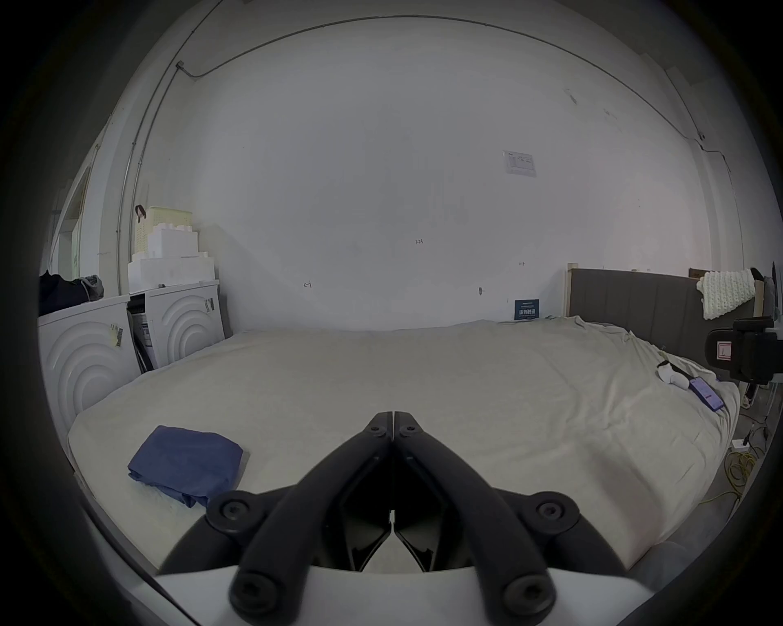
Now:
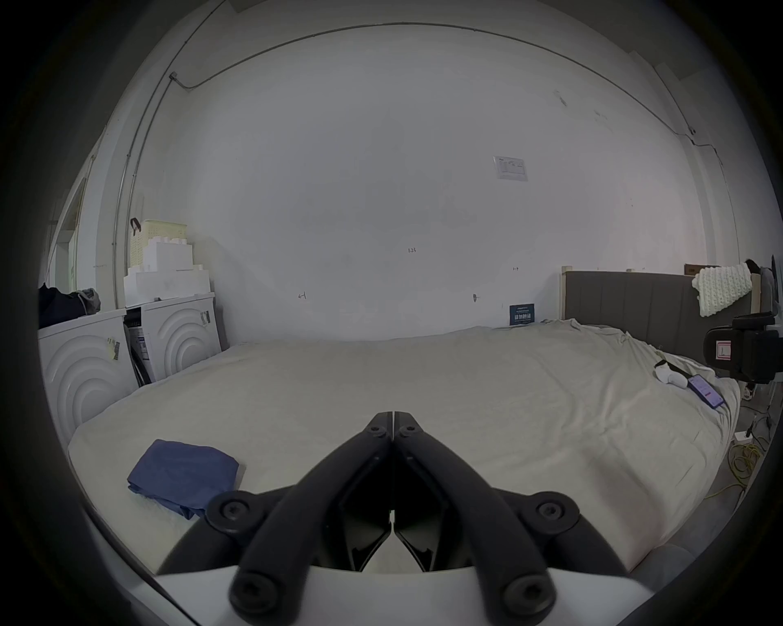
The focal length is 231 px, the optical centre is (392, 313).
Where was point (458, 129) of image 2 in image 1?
[468, 122]
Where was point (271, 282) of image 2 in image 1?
[277, 270]
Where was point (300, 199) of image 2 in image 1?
[308, 188]
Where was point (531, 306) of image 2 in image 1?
[536, 301]
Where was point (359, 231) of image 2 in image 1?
[367, 221]
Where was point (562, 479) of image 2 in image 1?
[566, 472]
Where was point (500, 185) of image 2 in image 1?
[508, 180]
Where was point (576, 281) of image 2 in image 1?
[581, 278]
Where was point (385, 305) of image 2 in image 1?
[391, 295]
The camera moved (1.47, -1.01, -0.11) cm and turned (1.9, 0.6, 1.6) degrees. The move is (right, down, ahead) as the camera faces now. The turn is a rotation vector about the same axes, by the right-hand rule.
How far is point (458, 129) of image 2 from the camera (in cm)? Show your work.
Same point in image 1: (468, 122)
Lens distortion: too large to triangulate
Estimated depth ≈ 108.6 cm
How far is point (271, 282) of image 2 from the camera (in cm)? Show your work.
Same point in image 1: (277, 270)
Lens distortion: too large to triangulate
Estimated depth ≈ 125.0 cm
